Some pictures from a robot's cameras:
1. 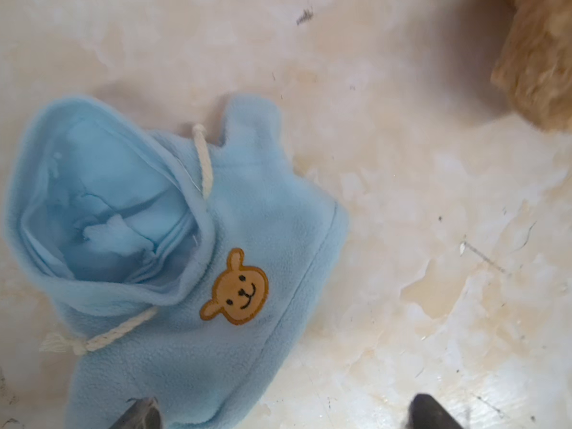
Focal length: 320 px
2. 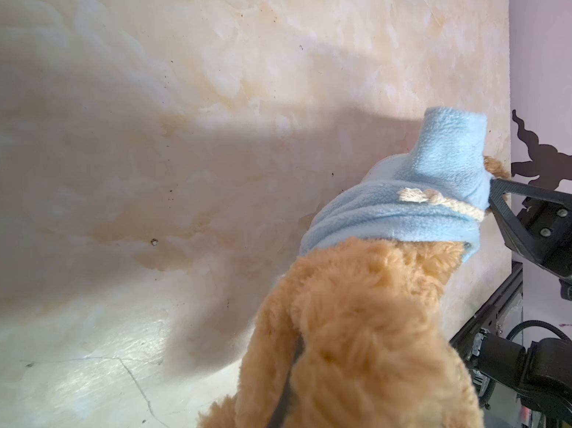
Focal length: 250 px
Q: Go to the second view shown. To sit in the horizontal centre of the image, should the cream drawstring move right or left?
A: left
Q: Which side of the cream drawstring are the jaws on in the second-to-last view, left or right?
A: right
